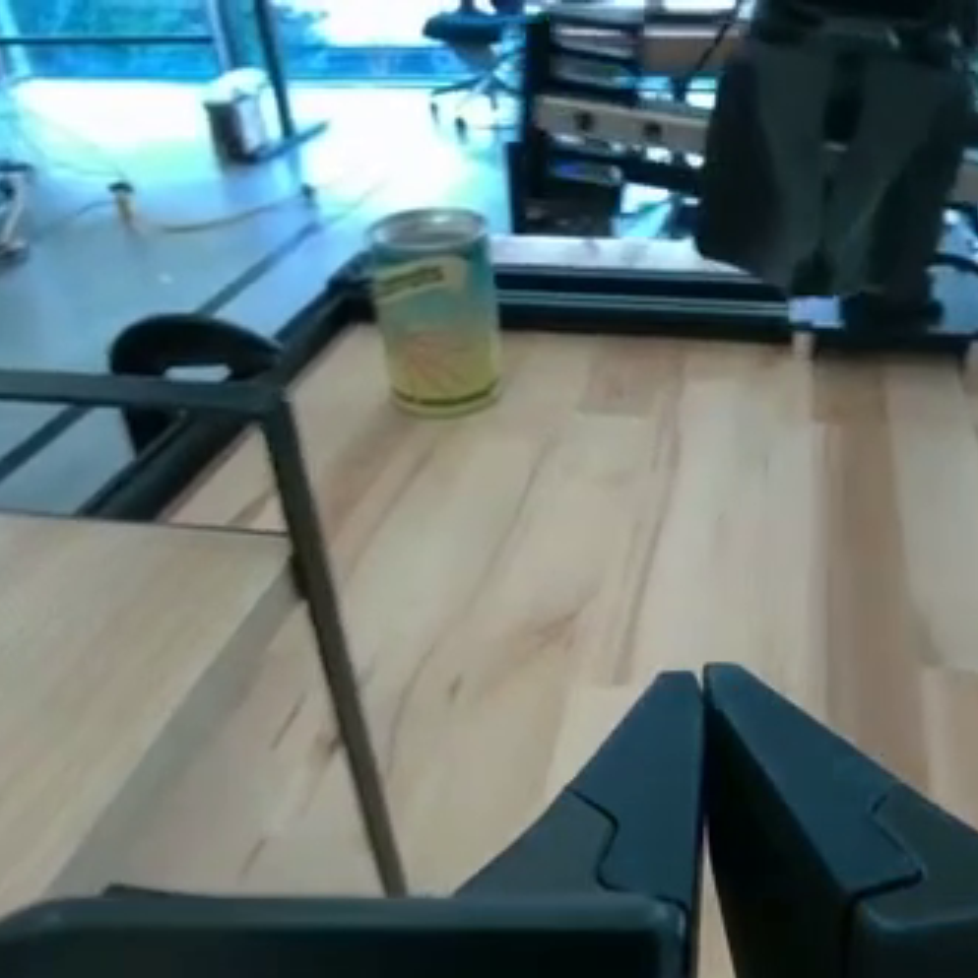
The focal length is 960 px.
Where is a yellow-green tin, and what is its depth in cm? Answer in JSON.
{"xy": [435, 305], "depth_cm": 51.5}
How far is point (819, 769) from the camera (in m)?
0.077
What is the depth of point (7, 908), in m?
0.130
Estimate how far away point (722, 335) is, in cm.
62.3
